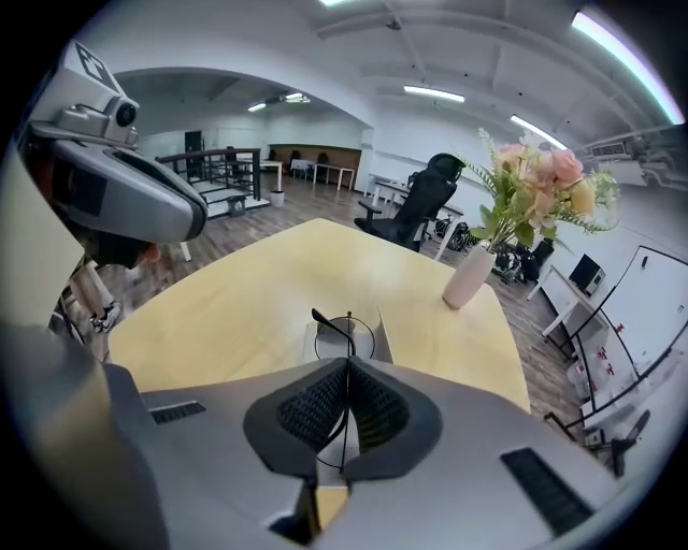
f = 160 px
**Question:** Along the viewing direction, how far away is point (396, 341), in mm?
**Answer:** 219 mm

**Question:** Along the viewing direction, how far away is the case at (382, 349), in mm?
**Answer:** 187 mm

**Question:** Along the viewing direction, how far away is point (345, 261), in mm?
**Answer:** 360 mm

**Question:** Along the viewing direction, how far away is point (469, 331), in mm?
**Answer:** 256 mm

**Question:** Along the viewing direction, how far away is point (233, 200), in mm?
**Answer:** 1937 mm

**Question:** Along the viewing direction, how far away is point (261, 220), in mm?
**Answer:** 2141 mm

